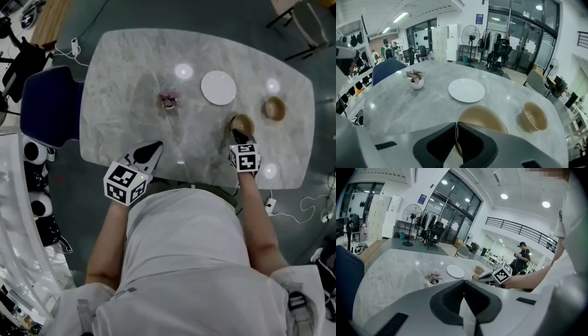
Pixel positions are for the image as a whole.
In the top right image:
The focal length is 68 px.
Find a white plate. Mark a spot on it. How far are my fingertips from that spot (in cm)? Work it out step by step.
Where the fingertips would meet: pixel (452, 121), depth ~ 10.7 cm
White plate: pixel (466, 90), depth ~ 28.4 cm
Ahead = object depth - fingertip depth = 28.4 - 10.7 = 17.7 cm
Right of the fingertips ~ 4.8 cm
Down from the fingertips ~ -5.0 cm
Distance = sqrt(ahead**2 + right**2 + down**2) = sqrt(17.7**2 + 4.8**2 + (-5.0)**2) = 19.0 cm
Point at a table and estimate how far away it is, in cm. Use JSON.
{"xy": [402, 104], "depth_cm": 21.5}
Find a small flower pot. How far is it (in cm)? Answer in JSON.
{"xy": [416, 81], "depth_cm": 23.4}
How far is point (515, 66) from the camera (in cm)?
257.7
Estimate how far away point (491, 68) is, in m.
2.409
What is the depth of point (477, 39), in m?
2.426
